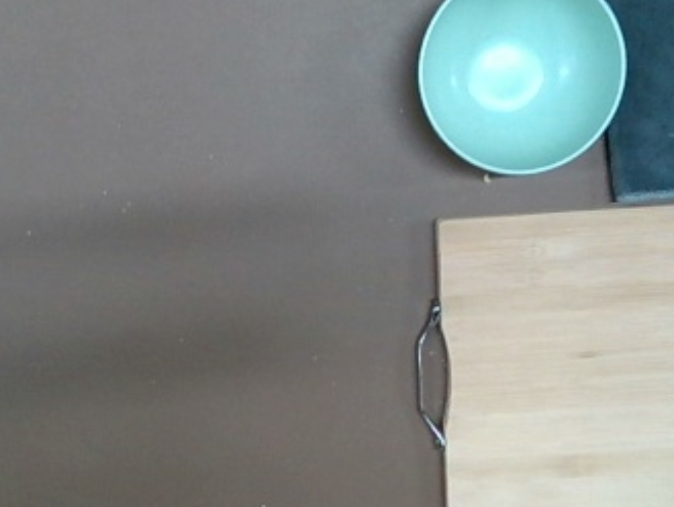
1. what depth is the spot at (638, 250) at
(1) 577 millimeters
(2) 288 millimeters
(1) 577 millimeters
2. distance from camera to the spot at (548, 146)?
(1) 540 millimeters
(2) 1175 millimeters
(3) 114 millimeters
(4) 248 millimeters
(1) 540 millimeters
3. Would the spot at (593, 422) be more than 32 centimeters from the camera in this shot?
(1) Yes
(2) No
(1) Yes
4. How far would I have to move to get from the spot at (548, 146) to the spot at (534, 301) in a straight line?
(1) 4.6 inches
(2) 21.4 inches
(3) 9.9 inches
(1) 4.6 inches
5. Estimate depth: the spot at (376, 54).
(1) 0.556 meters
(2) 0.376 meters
(1) 0.556 meters
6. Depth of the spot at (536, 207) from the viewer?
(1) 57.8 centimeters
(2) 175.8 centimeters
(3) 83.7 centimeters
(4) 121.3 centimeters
(1) 57.8 centimeters
